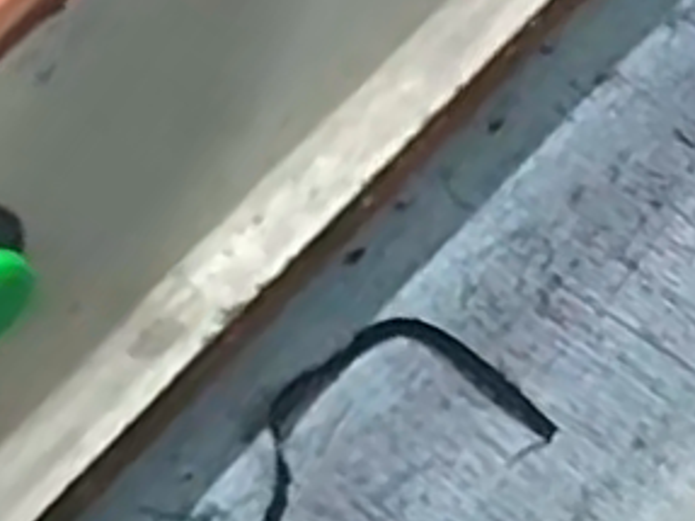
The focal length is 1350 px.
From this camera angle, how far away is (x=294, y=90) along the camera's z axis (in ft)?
1.848

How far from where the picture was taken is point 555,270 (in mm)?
632

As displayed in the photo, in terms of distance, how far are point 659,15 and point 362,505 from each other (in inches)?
11.03

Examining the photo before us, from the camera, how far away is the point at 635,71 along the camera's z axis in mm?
654

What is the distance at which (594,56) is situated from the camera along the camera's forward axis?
2.174ft

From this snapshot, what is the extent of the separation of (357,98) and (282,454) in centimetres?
17.9

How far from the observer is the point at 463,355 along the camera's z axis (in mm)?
631

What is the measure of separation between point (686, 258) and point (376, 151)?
0.165m

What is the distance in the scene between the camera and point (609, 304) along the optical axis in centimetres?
62.0

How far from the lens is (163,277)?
0.552 m

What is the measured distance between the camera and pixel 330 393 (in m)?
0.643

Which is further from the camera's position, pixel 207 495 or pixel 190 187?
pixel 207 495

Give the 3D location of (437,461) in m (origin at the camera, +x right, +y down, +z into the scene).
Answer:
(0.042, 0.092, 0.618)

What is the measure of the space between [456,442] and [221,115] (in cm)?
18.3

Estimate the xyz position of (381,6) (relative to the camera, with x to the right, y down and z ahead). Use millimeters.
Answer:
(15, -105, 562)

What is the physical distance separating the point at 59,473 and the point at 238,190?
13.0 cm

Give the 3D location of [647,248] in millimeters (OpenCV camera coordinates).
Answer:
(141, -6, 623)

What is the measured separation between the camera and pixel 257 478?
25.15 inches

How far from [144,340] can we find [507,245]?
7.29 inches
